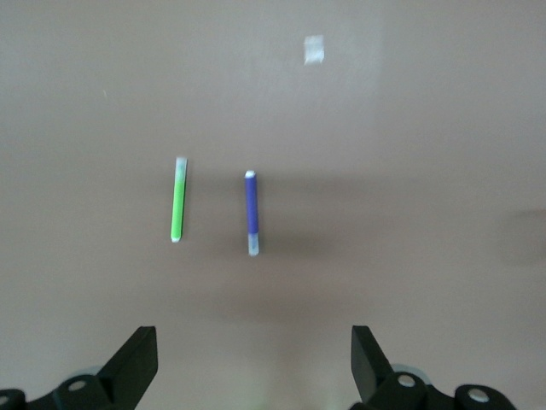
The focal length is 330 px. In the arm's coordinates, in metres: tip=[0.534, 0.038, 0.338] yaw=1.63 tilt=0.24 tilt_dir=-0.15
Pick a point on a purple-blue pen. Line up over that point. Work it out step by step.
Purple-blue pen: at (252, 213)
Where the gripper would land: (280, 175)
Gap right in the image ≈ -0.041 m
Gap up in the image ≈ -0.056 m
Image right, in the arm's axes = (cos(yaw), sin(yaw)) = (cos(1.63), sin(1.63)) = (-0.059, 0.998)
Image up, in the arm's axes = (-sin(yaw), cos(yaw)) = (-0.998, -0.059)
Move = gap right * image right + gap up * image up = -0.041 * (-0.059, 0.998) + (-0.056) * (-0.998, -0.059) = (0.058, -0.038) m
New position = tip + move = (0.534, 0.038) + (0.058, -0.038) = (0.592, 0.000) m
Distance to move = sqrt(0.058^2 + (-0.038)^2) = 0.069 m
Lined up to begin with (within 0.02 m)? 0.069 >= 0.02, so no
